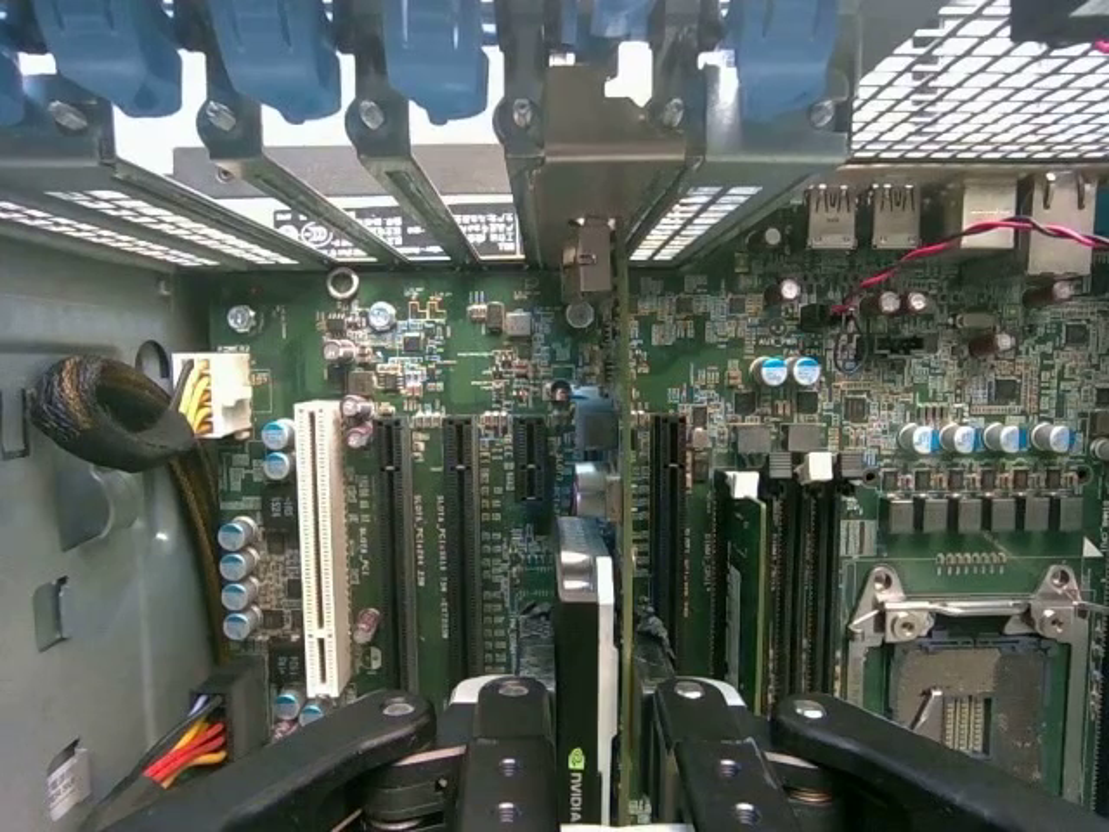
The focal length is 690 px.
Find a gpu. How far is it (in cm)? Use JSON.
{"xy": [586, 607], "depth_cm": 13.2}
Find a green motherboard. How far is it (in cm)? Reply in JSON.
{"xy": [466, 345], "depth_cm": 20.3}
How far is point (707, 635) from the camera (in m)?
0.210
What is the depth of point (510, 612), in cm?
20.9
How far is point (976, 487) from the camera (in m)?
0.207
